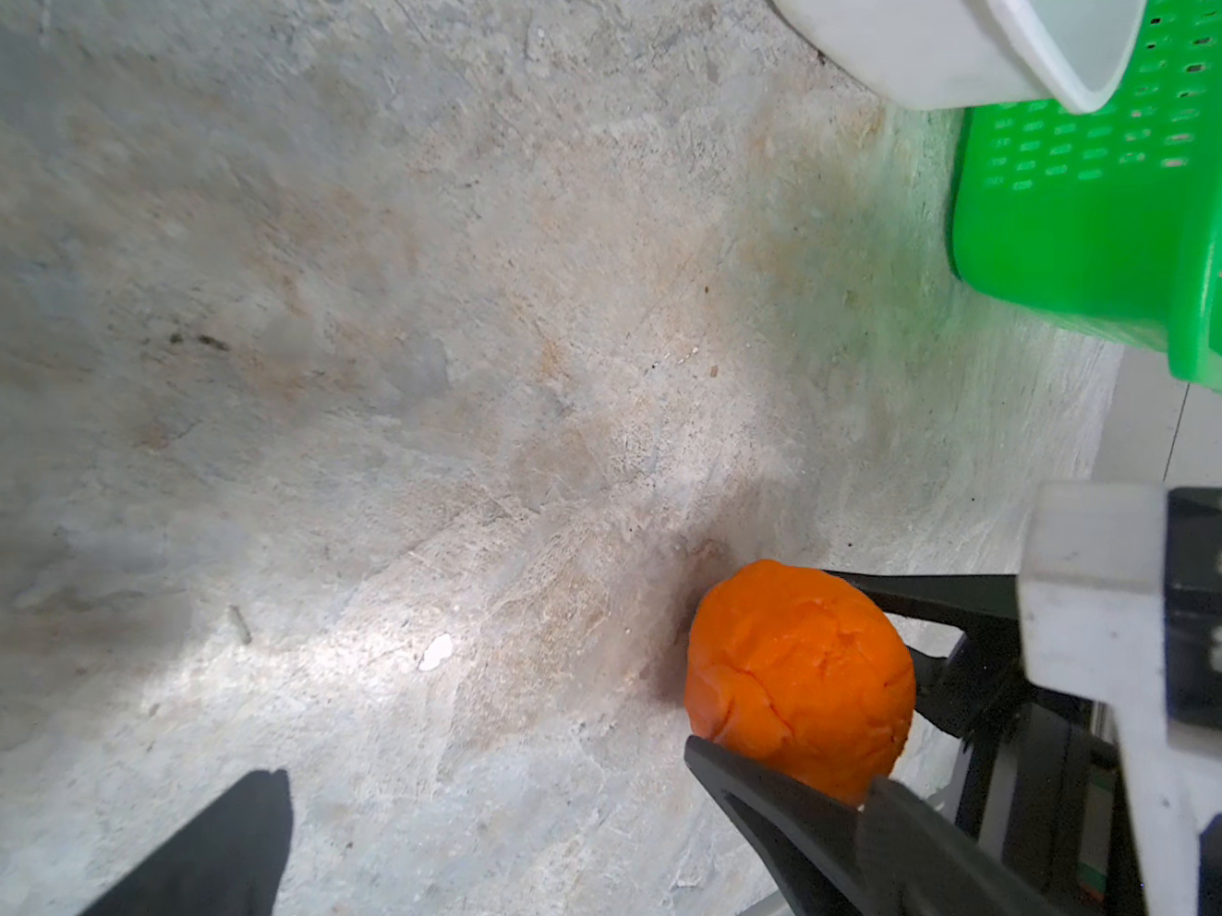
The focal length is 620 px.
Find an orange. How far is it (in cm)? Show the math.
Pixel: (804, 681)
Edge pixels: (762, 762), (845, 582)
Size in the image = √((845 - 762)² + (762 - 582)²) = 198 px
Actual size ≈ 5.5 cm
Distance = focal length · actual size / size in the image = 620 · 5.5 / 198 = 17.2 cm
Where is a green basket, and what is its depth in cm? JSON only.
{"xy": [1123, 212], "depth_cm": 22.8}
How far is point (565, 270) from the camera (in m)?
0.154
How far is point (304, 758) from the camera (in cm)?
13.2
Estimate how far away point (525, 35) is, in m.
0.136
